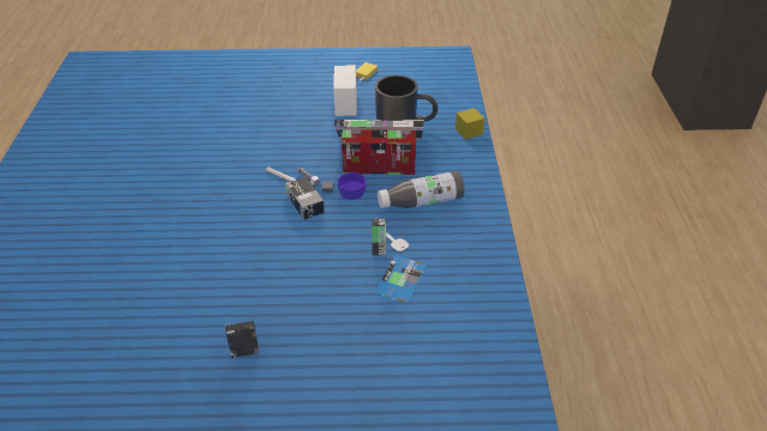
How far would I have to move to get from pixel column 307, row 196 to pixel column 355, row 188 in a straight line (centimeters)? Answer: 10 cm
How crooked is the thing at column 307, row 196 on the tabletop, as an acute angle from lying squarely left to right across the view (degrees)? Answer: 61°
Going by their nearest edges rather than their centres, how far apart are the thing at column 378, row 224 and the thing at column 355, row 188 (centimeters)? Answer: 12 cm
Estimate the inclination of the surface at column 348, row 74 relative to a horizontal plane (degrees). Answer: 0°
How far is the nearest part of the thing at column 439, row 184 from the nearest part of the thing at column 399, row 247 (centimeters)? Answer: 4 cm
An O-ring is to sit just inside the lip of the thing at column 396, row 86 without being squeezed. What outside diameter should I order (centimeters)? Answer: 7 cm
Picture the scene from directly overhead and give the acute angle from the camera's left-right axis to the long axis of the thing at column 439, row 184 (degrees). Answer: 16°
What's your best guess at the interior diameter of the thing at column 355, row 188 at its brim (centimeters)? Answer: 5 cm
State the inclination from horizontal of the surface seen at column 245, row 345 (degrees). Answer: 90°
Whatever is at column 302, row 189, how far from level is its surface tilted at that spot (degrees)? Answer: 0°
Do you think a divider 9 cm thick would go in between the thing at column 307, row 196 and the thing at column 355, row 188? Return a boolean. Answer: False
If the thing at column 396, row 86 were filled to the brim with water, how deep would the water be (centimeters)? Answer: 8 cm
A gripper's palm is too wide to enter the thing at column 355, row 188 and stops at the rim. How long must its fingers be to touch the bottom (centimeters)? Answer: 2 cm
